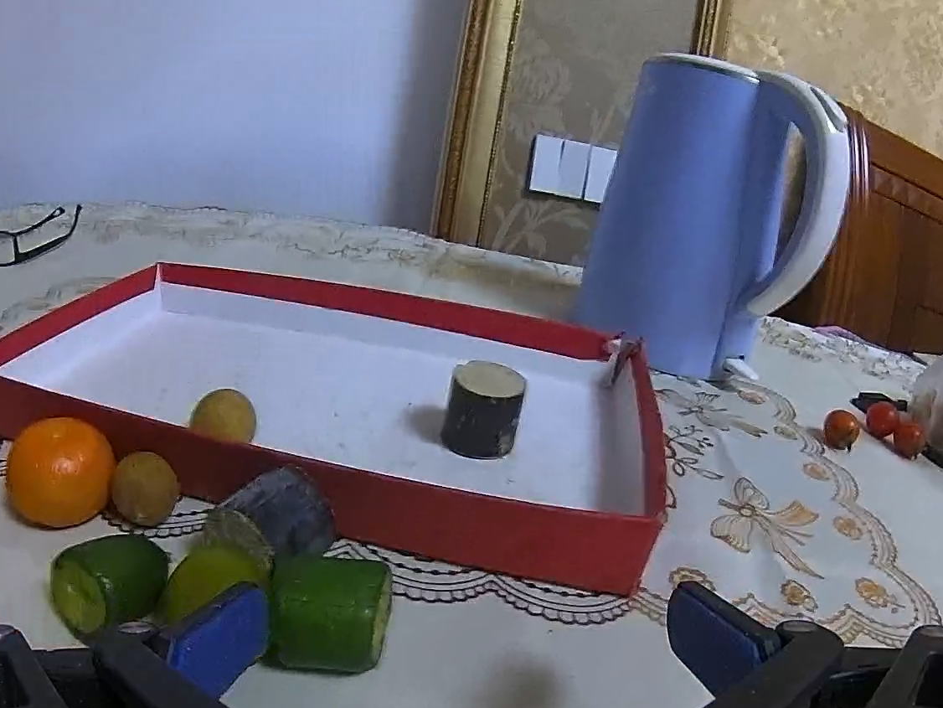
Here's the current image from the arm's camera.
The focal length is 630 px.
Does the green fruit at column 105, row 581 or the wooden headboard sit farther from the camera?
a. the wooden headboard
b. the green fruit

a. the wooden headboard

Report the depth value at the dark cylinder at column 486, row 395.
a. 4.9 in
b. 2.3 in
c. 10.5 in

c. 10.5 in

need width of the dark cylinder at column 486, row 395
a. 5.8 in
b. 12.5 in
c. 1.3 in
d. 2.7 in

c. 1.3 in

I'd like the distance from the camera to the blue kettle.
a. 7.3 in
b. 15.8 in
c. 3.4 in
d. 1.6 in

b. 15.8 in

